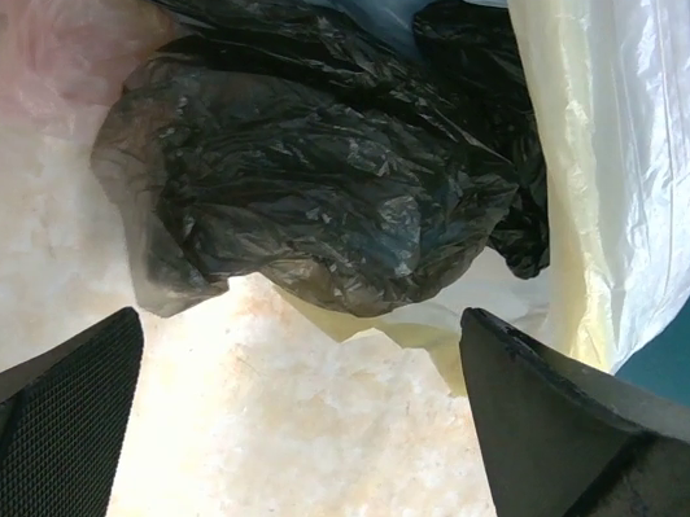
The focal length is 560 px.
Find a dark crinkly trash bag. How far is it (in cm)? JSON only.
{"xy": [305, 165], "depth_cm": 19.9}
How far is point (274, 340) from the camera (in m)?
0.329
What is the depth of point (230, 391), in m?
0.323
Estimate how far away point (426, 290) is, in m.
0.208
